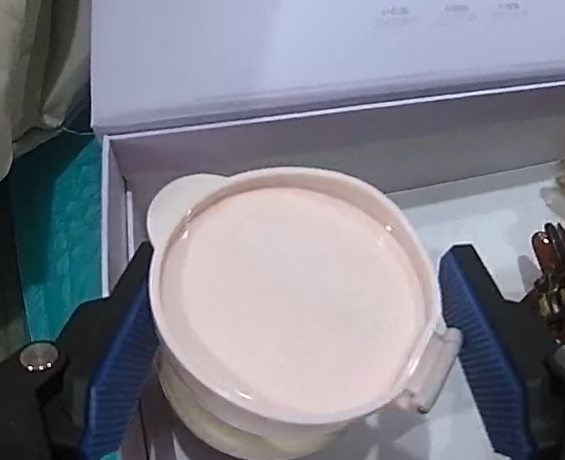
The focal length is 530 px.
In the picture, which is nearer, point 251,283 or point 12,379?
point 12,379

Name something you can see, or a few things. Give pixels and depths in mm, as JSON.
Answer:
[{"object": "pink-lidded cream plastic jar", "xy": [291, 307], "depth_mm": 100}]

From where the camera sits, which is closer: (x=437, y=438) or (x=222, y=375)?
(x=222, y=375)

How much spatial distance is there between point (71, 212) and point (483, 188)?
156 mm

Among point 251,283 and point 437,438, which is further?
point 437,438

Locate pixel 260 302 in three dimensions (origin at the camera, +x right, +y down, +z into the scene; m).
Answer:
(-0.004, 0.014, 0.100)

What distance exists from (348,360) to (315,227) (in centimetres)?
2.9

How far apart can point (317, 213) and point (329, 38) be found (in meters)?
0.060

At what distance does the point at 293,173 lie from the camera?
111mm

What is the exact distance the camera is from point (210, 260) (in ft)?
0.337

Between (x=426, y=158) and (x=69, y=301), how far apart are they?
0.133 meters

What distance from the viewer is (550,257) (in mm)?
161

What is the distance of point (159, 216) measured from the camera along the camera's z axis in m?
0.107

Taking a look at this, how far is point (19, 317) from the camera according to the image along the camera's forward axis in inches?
6.93

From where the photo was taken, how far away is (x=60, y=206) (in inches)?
7.39

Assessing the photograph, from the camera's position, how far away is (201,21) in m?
0.139

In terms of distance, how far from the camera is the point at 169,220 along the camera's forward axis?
0.106 m

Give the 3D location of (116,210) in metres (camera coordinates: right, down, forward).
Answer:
(-0.044, -0.004, 0.136)
